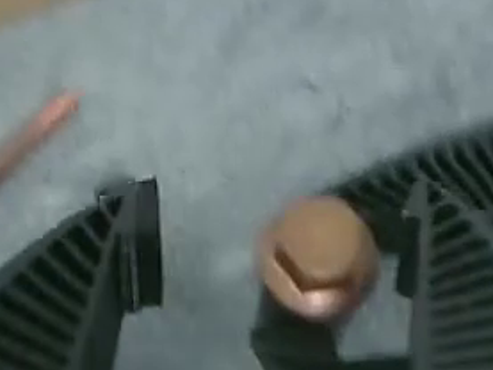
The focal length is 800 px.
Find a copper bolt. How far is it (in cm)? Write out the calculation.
Pixel: (317, 255)
Opposite edges: (278, 218), (361, 301)
Size in the image = sqrt((361 - 278)**2 + (301 - 218)**2) = 117 px
Actual size ~ 2.0 cm
Depth = focal length * actual size / size in the image = 800 * 2.0 / 117 = 13.7 cm
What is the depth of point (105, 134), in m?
0.346
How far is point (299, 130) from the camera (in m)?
0.370
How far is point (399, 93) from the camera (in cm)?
40.1
